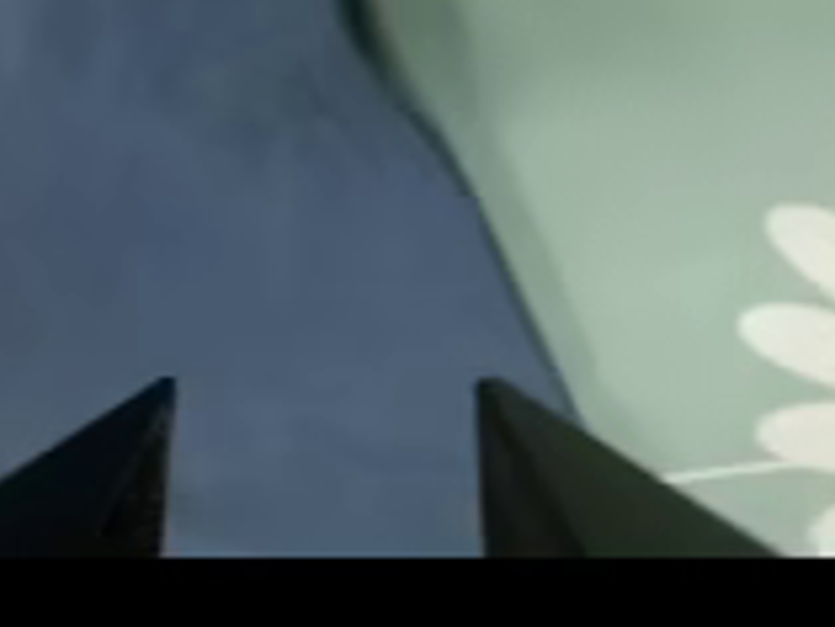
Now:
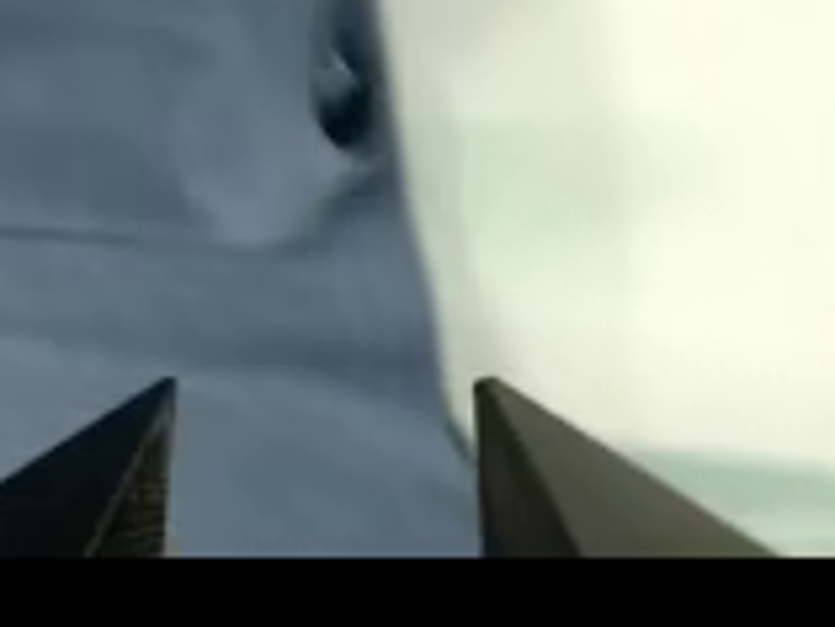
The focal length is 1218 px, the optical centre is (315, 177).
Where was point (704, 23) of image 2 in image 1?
out of view
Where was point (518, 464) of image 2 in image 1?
on the gripper
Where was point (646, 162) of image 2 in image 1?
out of view
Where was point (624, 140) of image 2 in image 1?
out of view
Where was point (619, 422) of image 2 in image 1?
out of view
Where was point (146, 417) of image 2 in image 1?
on the gripper
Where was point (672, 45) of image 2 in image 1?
out of view
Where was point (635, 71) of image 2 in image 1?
out of view
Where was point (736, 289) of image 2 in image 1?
out of view
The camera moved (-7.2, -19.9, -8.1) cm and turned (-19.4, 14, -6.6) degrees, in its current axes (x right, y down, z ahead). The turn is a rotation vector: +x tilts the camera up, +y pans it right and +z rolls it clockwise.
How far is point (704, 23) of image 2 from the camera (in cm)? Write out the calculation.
Match in image 1: out of view, so can't triangulate
Depth: about 21.2 cm
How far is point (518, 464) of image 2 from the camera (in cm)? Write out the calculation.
Match in image 1: it moves with the camera, so can't triangulate
Depth: about 16.8 cm
